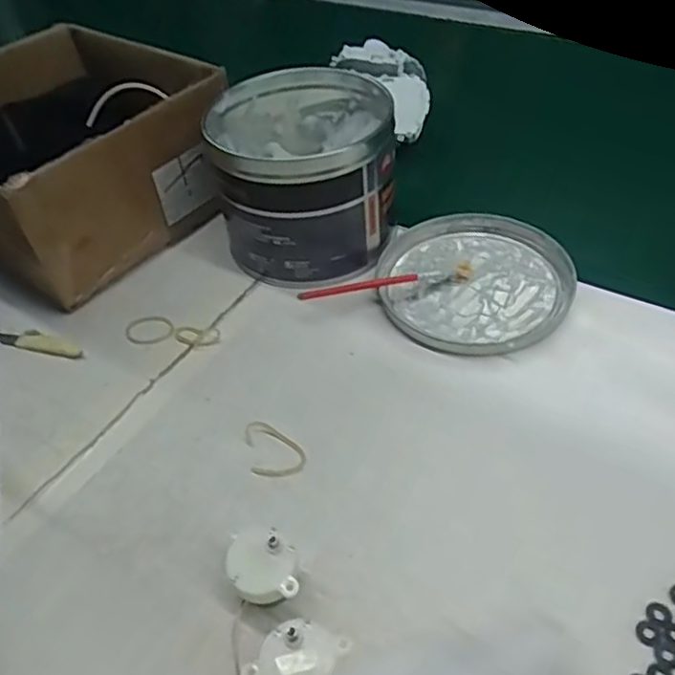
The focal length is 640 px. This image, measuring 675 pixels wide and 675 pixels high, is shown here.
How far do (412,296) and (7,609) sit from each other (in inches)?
11.62

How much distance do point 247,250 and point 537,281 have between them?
0.204 metres

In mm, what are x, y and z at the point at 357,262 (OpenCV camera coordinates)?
(14, -53, 451)

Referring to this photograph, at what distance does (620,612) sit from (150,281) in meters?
0.365

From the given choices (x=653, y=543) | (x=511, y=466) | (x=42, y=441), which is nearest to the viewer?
(x=653, y=543)

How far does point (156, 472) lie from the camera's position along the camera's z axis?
0.356 m

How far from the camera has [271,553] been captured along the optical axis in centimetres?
29.2

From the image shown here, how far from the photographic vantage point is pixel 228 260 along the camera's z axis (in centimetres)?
48.5

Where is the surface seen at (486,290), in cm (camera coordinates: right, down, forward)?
(10.2, -3.3, 43.8)

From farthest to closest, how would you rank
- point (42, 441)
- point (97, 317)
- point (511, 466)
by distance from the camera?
1. point (97, 317)
2. point (42, 441)
3. point (511, 466)

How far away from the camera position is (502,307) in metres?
0.426

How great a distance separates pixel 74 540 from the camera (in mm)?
330

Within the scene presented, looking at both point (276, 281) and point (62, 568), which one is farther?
point (276, 281)

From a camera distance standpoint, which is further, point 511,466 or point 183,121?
point 183,121

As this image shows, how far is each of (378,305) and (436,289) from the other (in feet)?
0.143

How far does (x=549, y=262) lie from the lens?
0.443 metres

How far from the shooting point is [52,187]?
0.401m

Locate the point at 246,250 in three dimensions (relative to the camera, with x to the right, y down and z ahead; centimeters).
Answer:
(-6.5, -6.3, 45.6)

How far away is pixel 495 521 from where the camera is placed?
1.064 feet

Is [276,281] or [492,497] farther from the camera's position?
[276,281]

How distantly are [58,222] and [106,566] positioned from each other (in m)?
0.222

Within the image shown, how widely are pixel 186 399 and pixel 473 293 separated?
20.3cm

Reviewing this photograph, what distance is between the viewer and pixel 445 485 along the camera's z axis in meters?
0.339
